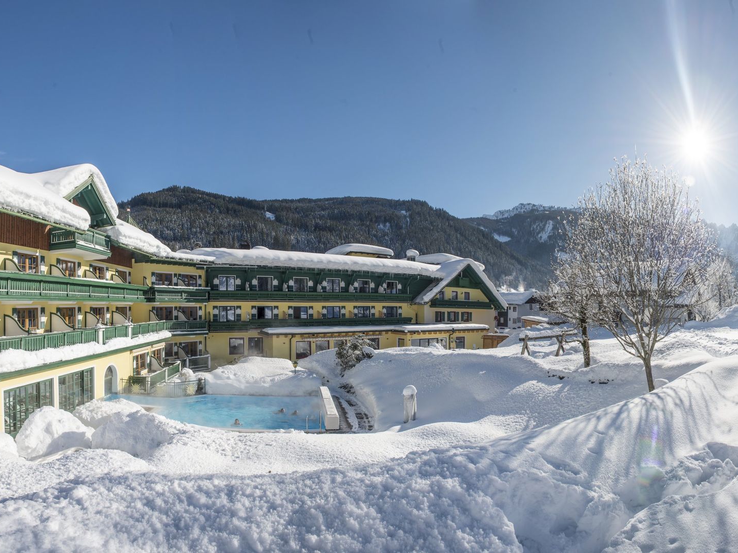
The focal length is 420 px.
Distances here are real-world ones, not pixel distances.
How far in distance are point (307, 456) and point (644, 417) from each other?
7.14 metres

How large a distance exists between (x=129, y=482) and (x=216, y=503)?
1.35 metres

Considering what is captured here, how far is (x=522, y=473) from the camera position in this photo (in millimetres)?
5587

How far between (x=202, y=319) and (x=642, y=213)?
94.9 ft

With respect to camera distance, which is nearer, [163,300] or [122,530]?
[122,530]

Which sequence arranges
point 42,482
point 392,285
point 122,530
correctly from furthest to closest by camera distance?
point 392,285 → point 42,482 → point 122,530

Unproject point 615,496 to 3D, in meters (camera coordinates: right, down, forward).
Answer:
(3.22, 2.88, 5.41)

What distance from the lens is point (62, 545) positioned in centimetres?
412

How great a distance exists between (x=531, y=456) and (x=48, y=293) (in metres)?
18.7

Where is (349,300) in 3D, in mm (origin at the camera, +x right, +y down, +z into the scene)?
(-1705, 2172, 36862)

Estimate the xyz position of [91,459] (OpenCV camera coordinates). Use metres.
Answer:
(-5.95, 3.93, 9.00)

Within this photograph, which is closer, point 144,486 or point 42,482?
point 144,486

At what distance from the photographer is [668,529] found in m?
4.56

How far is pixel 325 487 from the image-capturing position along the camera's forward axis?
5.28 m

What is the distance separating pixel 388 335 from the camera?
36.1 m

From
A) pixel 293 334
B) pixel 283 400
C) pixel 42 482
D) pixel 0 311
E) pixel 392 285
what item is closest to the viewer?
pixel 42 482

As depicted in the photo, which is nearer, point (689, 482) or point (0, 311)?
point (689, 482)

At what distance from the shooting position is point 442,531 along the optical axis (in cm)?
465

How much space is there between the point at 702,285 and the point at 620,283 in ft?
11.8

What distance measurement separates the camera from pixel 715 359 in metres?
11.9

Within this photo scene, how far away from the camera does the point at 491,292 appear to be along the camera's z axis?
41905mm

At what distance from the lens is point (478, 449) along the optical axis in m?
6.31

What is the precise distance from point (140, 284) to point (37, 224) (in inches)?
401
